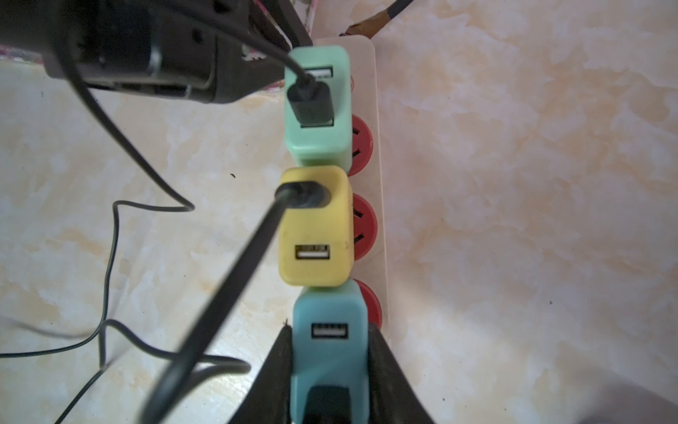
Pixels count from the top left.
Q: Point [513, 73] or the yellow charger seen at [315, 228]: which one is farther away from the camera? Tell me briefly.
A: Point [513, 73], by depth.
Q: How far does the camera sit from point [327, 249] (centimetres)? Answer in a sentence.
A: Point [327, 249] sits about 8.5 cm away.
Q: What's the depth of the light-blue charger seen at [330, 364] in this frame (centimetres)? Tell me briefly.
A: Estimated at 7.9 cm.
